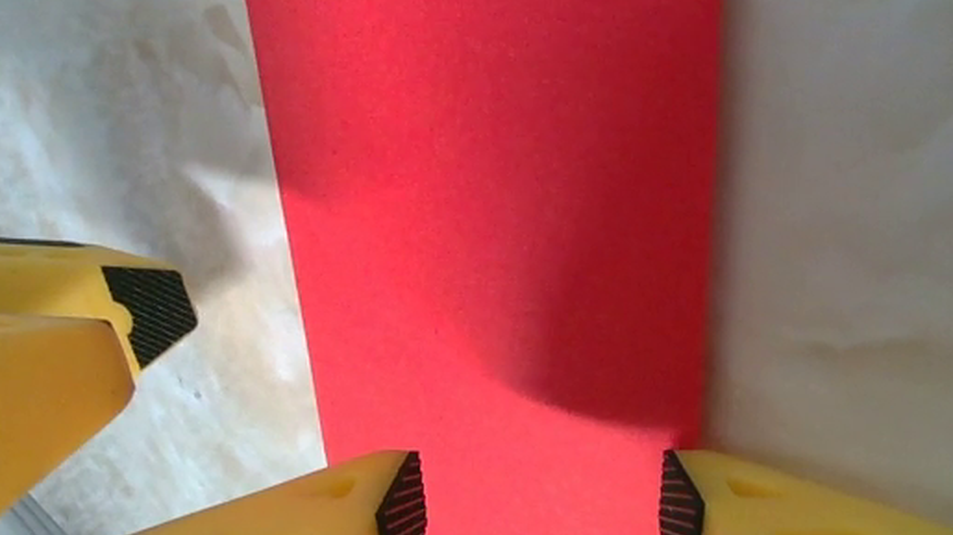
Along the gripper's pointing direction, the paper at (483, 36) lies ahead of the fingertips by 3.0 centimeters.
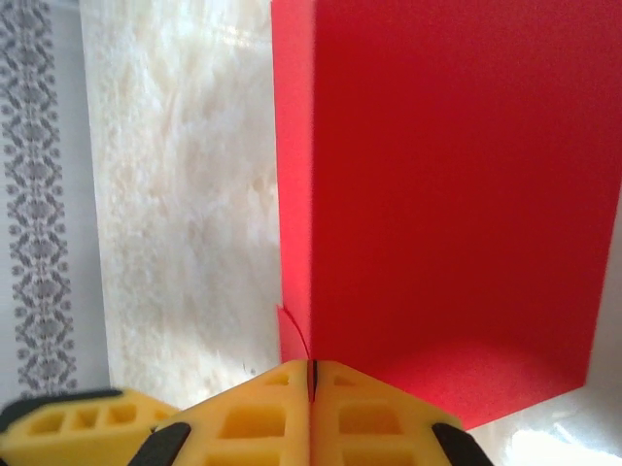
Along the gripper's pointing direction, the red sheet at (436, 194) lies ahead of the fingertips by 2.3 centimeters.
